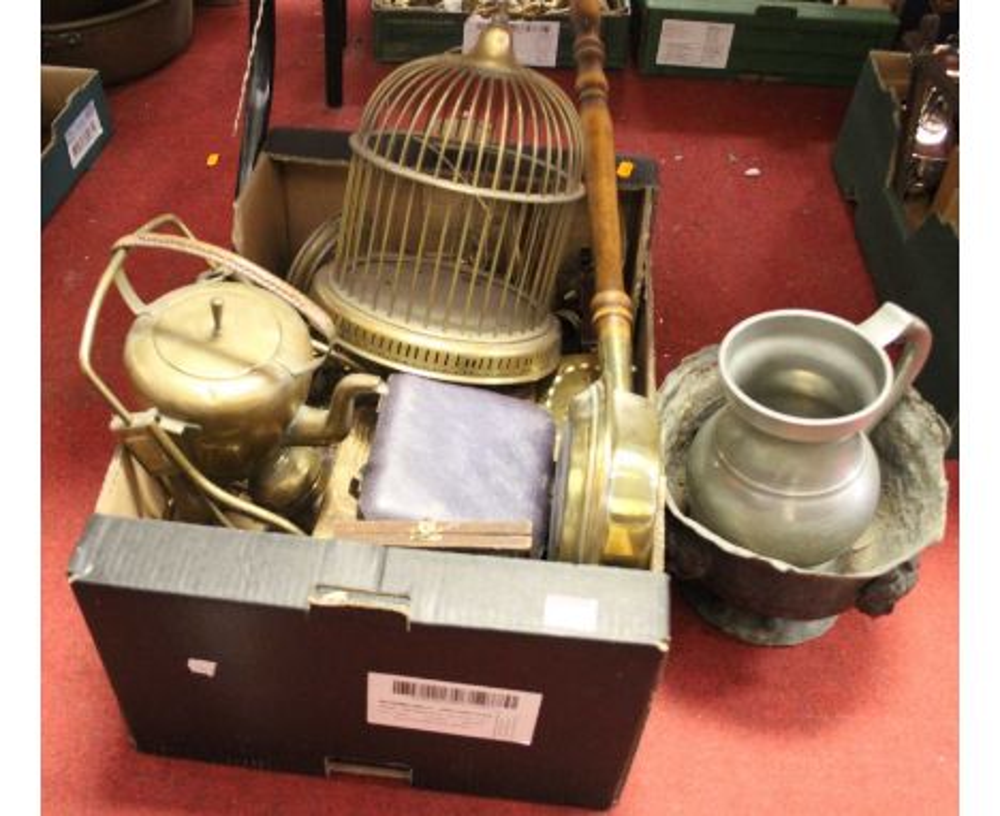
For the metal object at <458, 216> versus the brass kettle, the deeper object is the metal object.
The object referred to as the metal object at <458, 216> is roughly 0.33 m long.
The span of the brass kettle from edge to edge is 0.24 m.
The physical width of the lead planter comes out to 0.27 m.
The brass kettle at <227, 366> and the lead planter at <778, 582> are 0.49 m apart.
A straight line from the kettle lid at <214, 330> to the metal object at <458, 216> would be 0.36 m long.
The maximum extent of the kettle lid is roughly 0.12 m.
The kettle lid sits 1.21 m from the camera.
